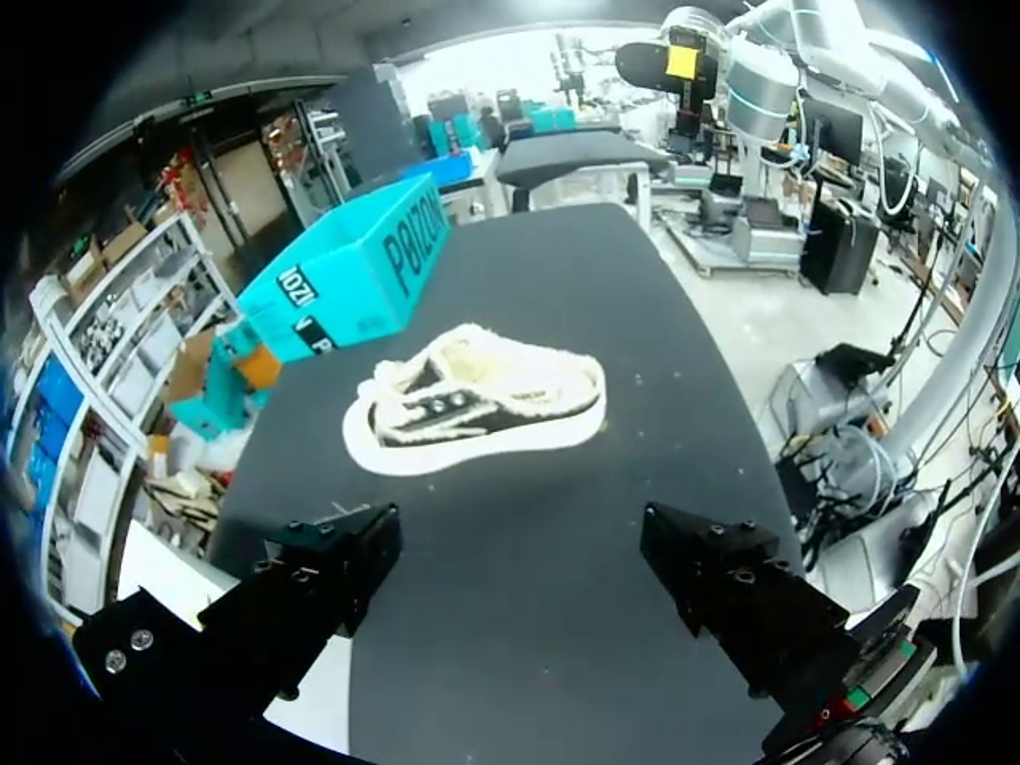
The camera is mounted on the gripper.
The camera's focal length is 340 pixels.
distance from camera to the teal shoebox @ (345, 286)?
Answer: Maybe 0.404 m.
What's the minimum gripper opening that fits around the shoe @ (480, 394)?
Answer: I'd put it at 0.116 m.
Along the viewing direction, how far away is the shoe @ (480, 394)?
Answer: Close to 0.245 m.
